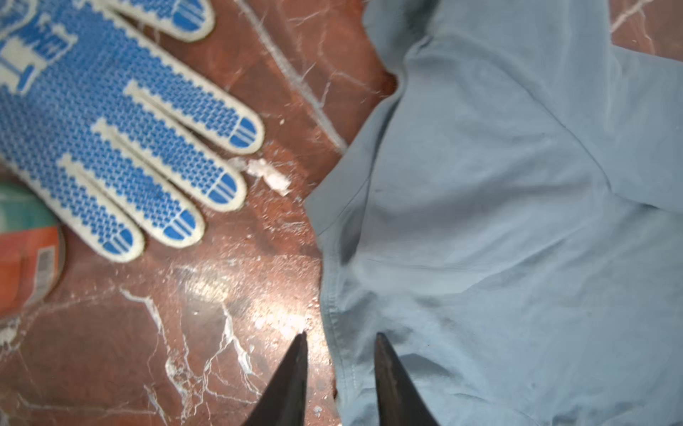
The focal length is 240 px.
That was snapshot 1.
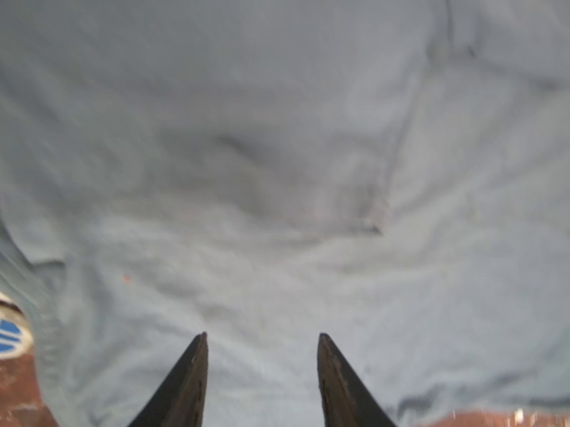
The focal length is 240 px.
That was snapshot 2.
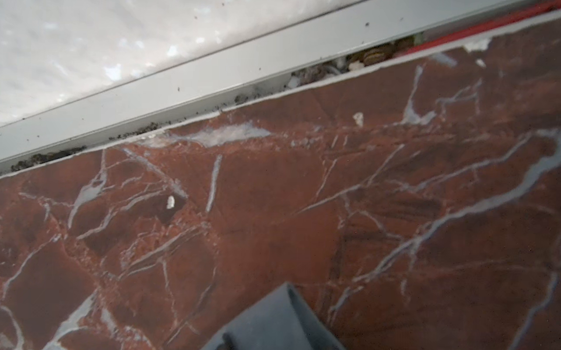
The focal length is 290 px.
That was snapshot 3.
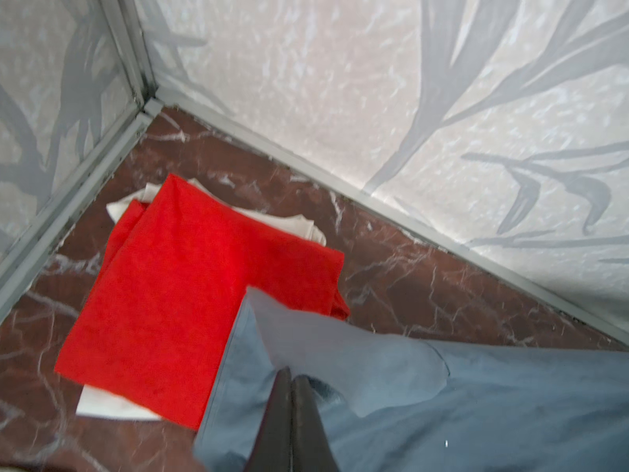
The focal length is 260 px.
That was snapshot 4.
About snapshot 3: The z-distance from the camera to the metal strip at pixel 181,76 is 0.155 meters.
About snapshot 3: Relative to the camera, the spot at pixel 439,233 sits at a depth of 0.097 meters.
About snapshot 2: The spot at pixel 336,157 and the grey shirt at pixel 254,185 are 0.052 meters apart.
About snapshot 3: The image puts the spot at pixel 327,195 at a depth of 0.107 meters.
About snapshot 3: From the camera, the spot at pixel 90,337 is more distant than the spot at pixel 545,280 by 0.029 meters.
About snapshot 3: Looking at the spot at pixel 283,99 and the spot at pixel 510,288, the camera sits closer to the spot at pixel 510,288.
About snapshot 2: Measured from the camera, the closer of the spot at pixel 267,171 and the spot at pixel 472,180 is the spot at pixel 267,171.
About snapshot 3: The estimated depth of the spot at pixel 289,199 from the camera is 0.110 meters.
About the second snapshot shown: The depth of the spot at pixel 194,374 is 0.073 meters.
